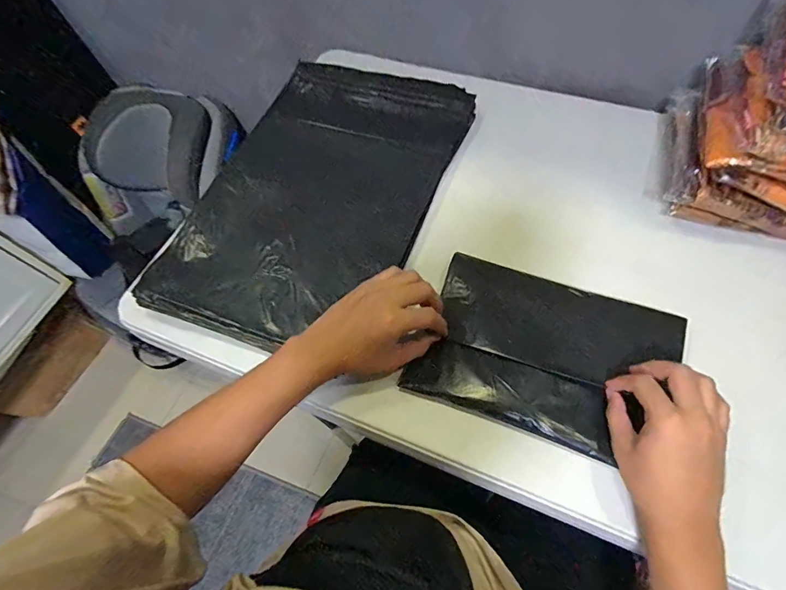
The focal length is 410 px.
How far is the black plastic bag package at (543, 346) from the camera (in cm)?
45.5
